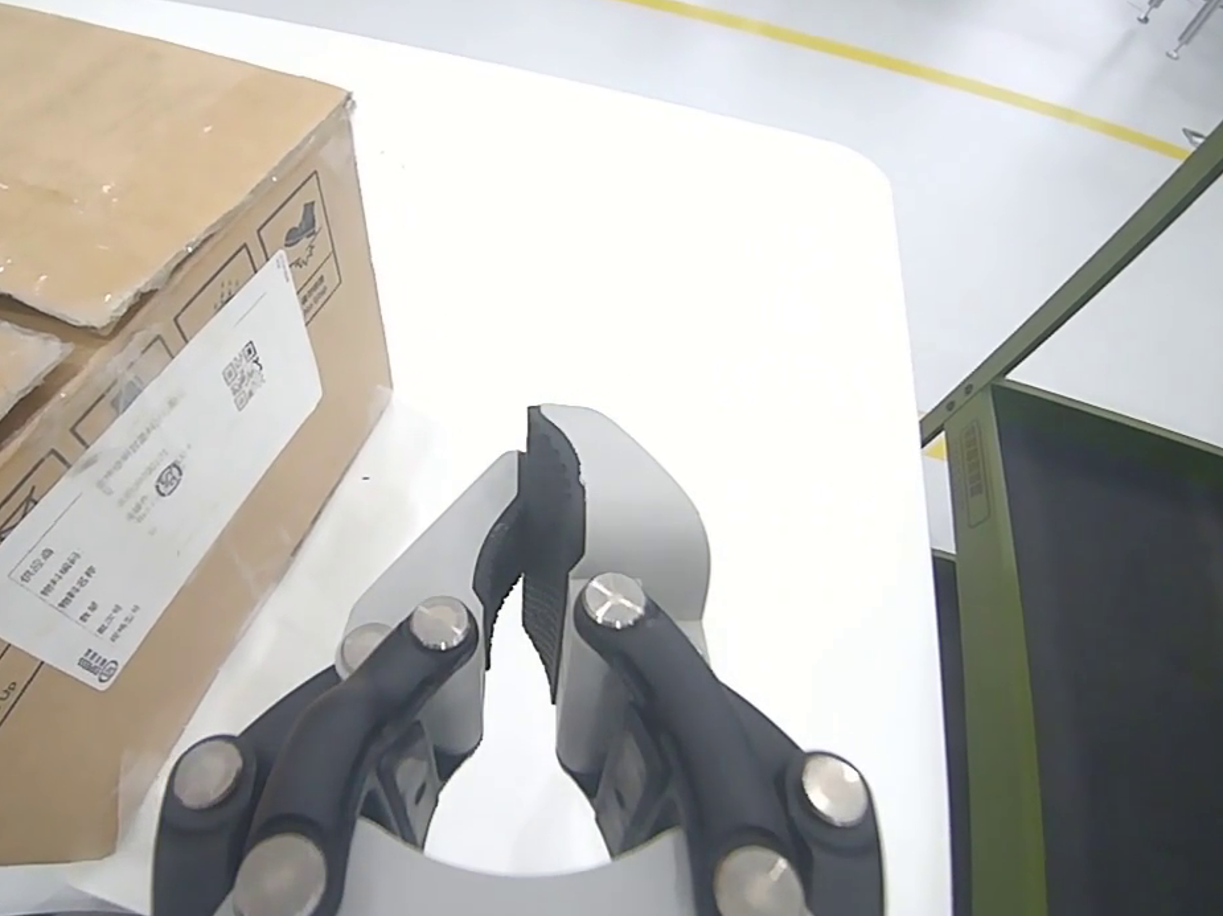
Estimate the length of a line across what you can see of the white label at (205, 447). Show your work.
Real span ~ 12.8 cm
Endpoints: (23, 648), (307, 336)
Apparent span = sqrt((307 - 23)**2 + (648 - 336)**2) = 422 px
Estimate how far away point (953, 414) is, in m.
0.619
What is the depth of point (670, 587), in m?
0.094
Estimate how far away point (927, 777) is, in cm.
26.3
